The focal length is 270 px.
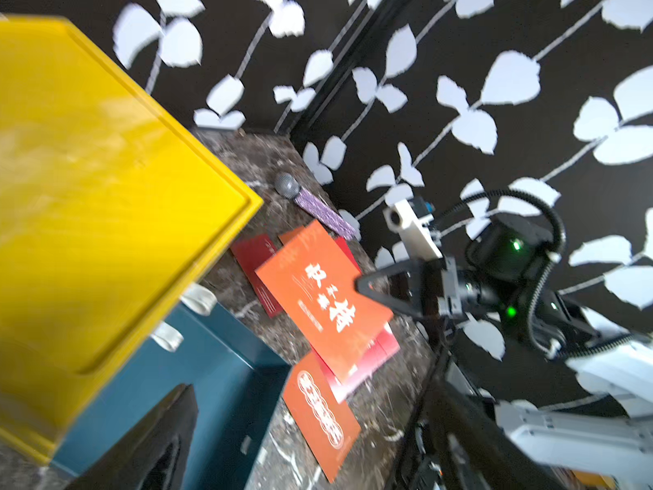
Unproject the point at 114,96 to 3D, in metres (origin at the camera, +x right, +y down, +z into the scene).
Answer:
(-0.159, -0.104, 0.191)

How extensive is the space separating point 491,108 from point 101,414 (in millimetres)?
827

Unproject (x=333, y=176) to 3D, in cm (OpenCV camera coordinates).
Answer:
(1.8, -20.6, 87.2)

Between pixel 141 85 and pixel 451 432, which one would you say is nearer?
pixel 451 432

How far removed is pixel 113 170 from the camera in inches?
6.49

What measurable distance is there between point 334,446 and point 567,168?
2.192 feet

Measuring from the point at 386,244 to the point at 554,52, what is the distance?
0.522 metres

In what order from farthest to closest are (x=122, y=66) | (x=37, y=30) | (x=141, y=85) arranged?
(x=141, y=85) > (x=122, y=66) > (x=37, y=30)

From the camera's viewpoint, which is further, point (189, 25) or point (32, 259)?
point (189, 25)

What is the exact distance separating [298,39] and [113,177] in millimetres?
592

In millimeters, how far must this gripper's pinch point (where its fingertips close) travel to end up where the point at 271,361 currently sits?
309

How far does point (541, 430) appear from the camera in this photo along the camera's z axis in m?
0.408

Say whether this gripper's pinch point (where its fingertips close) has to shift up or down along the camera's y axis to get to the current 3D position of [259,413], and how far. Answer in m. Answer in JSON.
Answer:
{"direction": "down", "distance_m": 0.142}

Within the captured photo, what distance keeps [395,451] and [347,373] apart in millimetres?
307

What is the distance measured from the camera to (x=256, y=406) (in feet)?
1.150

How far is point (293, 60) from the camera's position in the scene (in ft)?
2.119

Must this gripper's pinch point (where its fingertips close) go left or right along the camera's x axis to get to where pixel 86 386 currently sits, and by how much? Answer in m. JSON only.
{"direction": "left", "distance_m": 0.095}

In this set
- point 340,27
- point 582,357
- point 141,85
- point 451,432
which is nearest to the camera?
point 451,432

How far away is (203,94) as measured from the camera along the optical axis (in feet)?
1.828

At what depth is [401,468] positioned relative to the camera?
0.475 metres

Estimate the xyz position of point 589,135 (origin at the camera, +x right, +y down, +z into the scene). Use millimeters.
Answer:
(510, -199, 565)

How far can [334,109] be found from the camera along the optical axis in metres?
0.819

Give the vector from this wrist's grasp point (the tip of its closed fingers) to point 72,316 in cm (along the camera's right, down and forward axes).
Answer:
(-11.1, -1.7, 2.3)

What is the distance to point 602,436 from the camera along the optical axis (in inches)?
15.09

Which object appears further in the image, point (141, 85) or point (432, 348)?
point (432, 348)

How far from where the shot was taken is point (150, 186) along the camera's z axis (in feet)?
0.582

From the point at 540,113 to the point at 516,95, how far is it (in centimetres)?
5.9
